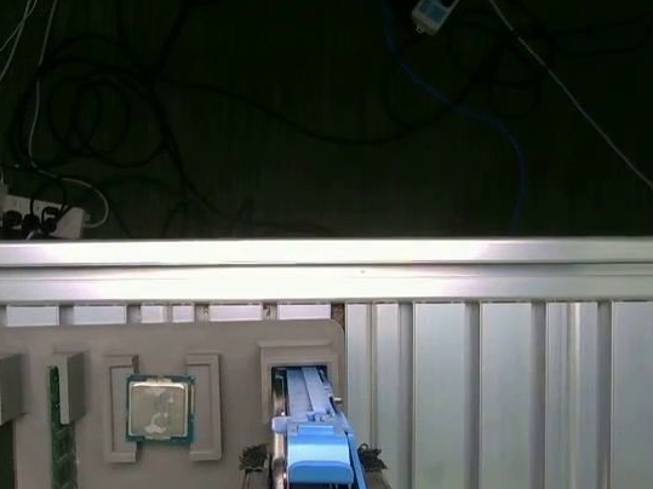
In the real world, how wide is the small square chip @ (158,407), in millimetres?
36
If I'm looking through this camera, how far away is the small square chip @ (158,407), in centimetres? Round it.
26
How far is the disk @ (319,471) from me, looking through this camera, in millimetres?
124
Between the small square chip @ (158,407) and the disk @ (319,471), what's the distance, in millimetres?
156
